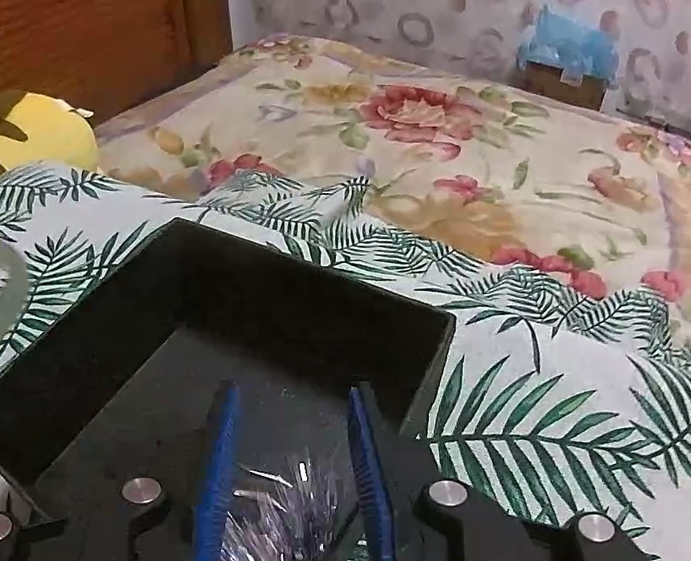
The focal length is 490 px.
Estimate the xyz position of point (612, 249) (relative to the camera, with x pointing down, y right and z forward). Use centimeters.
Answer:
(-4.8, 43.5, 71.7)

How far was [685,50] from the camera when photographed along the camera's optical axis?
4.496 feet

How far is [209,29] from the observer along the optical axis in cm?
137.5

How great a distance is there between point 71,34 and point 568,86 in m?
1.509

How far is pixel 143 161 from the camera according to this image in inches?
31.42

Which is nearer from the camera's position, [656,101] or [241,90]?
[241,90]

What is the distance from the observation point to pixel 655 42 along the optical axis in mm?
1425

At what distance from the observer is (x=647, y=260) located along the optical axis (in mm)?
699

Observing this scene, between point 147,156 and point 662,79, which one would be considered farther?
point 662,79

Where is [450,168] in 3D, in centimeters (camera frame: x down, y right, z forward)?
(-20.3, 19.3, 87.6)

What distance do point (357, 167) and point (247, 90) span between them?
39.3 centimetres

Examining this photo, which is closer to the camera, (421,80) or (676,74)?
(421,80)

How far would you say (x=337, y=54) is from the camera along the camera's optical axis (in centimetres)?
125.4

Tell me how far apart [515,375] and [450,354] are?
0.102ft

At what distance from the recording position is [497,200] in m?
0.803

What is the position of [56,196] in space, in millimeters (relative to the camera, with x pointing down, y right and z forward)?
(-63, -215, 321)

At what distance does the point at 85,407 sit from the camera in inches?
7.23

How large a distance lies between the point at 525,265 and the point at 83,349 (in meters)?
0.606

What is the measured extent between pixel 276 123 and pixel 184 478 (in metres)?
0.985

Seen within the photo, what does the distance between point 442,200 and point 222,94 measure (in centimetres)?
57.0

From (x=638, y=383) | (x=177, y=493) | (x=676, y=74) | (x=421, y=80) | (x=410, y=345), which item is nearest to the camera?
(x=177, y=493)

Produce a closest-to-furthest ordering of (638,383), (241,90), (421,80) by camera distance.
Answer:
(638,383) < (241,90) < (421,80)

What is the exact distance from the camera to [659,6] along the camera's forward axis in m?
1.335
